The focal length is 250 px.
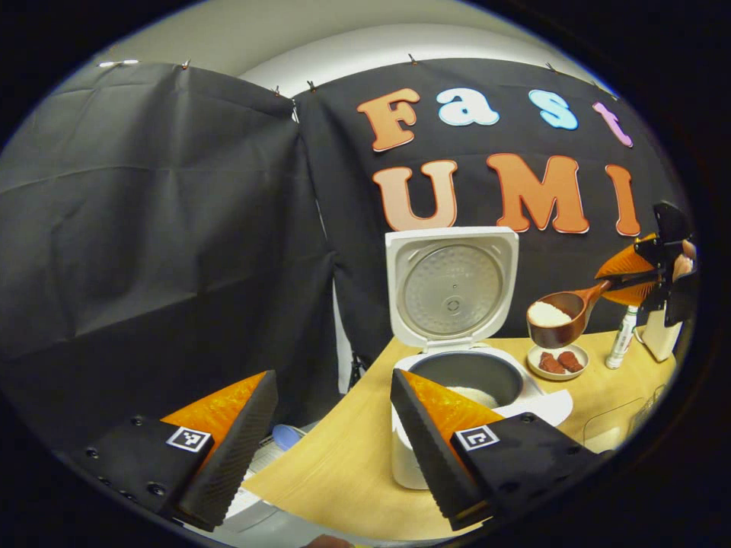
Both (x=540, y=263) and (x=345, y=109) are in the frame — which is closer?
(x=540, y=263)

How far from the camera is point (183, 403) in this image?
453mm

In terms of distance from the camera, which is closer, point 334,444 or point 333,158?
point 334,444

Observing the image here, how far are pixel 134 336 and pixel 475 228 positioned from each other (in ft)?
2.546

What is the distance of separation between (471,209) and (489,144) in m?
0.302

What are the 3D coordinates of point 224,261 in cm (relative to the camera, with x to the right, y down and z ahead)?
(-41.0, -4.4, 62.6)

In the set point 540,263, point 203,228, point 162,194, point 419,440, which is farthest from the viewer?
point 540,263

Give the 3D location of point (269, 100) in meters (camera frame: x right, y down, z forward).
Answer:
(-0.422, -0.976, 0.837)

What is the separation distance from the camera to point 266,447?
91.0cm

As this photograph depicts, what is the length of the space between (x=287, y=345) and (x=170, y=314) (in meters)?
0.496

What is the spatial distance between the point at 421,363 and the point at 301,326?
0.640m

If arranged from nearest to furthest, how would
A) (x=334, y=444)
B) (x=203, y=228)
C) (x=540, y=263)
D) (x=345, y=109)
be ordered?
(x=334, y=444) → (x=203, y=228) → (x=540, y=263) → (x=345, y=109)

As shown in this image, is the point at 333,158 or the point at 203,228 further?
the point at 333,158

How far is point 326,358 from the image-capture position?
1.146 metres

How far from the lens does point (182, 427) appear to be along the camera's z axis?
0.180ft

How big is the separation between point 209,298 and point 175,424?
0.627 meters

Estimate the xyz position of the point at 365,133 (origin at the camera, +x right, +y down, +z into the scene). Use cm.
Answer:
(2.2, -71.1, 92.5)

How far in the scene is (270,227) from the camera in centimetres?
80.9

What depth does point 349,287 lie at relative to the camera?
45.11 inches

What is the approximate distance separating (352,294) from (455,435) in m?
1.085

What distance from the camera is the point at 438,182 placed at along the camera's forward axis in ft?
2.693

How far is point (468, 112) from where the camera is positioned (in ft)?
2.239

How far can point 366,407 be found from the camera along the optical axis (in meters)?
0.501
